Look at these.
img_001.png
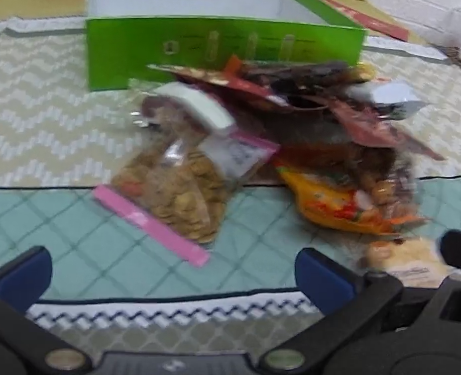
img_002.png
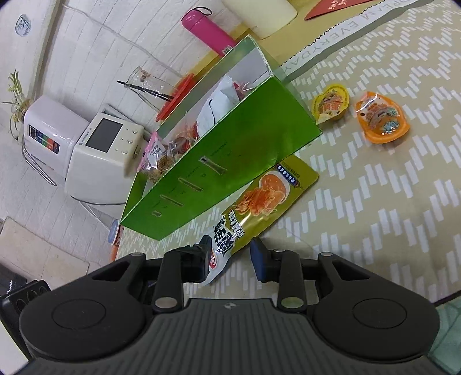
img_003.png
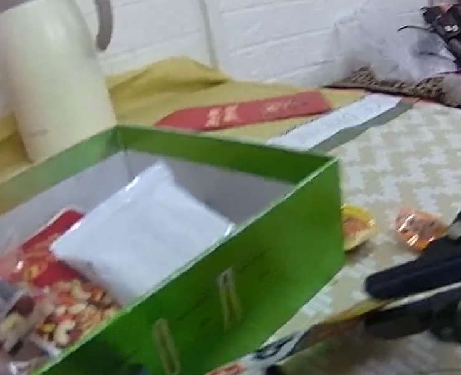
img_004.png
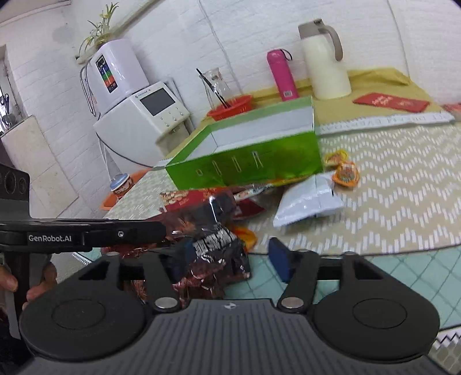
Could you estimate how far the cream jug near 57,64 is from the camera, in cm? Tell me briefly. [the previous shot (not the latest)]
It's about 53.4 cm away.

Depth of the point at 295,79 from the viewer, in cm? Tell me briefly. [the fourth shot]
It's about 69.6 cm away.

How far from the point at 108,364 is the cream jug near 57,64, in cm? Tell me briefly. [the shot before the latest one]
Around 47.1 cm, point to point.

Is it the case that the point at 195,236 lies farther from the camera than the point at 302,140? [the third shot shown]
no

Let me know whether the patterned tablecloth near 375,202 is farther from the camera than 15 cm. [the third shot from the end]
no

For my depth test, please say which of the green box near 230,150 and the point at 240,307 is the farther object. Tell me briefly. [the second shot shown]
The green box near 230,150 is more distant.

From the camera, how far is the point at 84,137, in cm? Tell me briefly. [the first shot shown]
26.4 cm.

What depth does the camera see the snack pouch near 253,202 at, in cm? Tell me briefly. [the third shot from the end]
It's 18.1 cm away.

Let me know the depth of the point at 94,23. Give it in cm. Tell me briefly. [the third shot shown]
Estimated at 67.3 cm.

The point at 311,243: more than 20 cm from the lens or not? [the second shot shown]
no

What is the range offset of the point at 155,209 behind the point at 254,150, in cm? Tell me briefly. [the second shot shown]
The gap is 6.7 cm.

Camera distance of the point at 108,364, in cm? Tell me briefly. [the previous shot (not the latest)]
I'd say 15.0 cm.

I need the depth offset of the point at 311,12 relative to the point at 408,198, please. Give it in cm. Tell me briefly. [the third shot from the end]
Roughly 23.2 cm farther from the camera.

